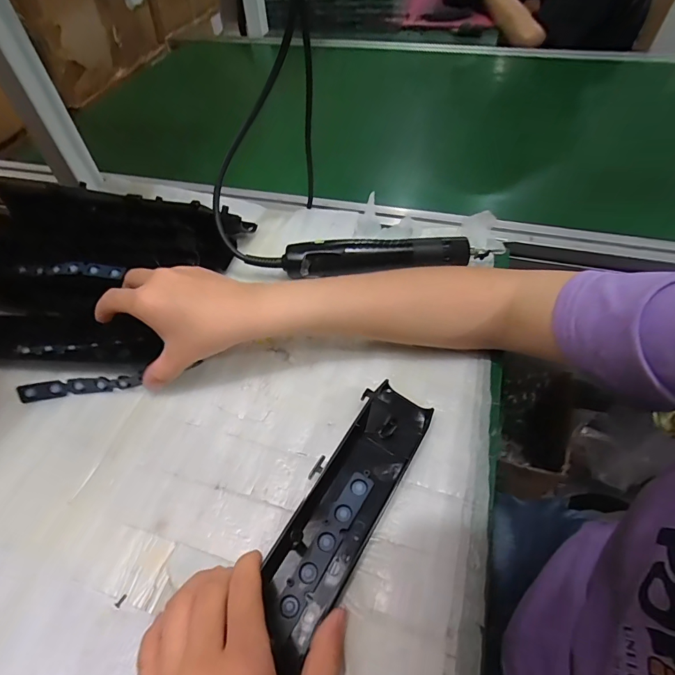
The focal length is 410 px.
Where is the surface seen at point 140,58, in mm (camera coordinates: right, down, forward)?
(-637, -902, 1320)

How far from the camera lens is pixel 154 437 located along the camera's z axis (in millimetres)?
339

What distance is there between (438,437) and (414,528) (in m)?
0.073

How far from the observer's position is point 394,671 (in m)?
0.240

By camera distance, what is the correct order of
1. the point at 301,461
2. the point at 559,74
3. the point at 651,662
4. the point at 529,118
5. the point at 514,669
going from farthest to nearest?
the point at 529,118, the point at 559,74, the point at 514,669, the point at 301,461, the point at 651,662

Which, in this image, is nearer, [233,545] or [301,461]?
[233,545]

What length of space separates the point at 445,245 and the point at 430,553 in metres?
0.294

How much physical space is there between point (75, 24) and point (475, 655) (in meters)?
1.631

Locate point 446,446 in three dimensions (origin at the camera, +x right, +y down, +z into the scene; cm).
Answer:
(8.7, 8.7, 32.7)

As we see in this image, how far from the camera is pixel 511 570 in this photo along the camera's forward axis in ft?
1.388

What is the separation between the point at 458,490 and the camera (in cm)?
30.8

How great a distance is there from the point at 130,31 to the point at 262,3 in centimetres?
56.9

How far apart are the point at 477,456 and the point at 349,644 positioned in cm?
15.8

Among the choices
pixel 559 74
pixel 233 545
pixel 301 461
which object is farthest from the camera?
pixel 559 74

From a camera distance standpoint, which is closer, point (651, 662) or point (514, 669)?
point (651, 662)

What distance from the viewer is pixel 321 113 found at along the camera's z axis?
119.9cm

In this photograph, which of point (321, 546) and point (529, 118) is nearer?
point (321, 546)

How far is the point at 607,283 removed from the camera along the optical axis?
28.5cm

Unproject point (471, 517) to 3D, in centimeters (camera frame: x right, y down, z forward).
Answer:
(9.7, 13.1, 29.6)

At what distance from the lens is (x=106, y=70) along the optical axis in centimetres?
126.6

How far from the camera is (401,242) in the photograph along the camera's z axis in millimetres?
437

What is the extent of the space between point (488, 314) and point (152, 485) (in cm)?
30.0

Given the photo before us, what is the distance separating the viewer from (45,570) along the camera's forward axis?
279 mm
